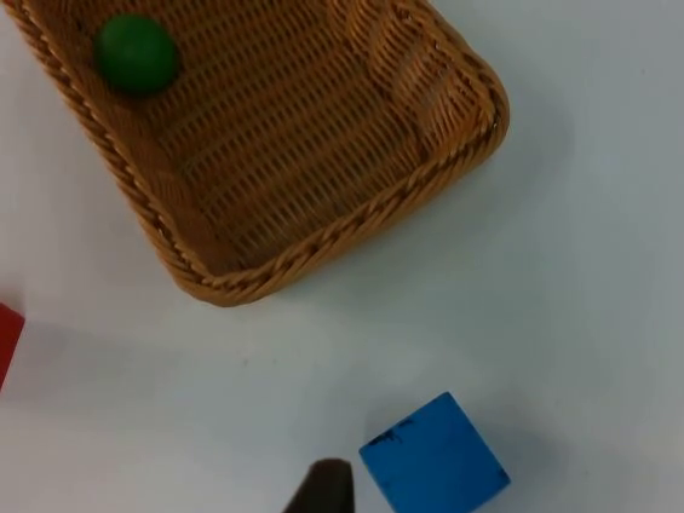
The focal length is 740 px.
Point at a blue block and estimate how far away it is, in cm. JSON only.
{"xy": [431, 465], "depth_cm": 32.7}
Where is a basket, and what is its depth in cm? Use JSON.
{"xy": [316, 117], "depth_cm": 43.4}
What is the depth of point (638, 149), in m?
0.433
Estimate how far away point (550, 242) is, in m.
0.415
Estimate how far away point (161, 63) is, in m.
0.416
